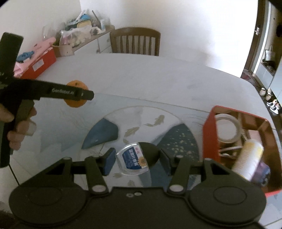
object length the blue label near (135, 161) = 2.3cm
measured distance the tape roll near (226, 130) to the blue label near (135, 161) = 20.6cm
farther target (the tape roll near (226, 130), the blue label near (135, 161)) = The tape roll
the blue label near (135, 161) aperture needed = 1.6cm
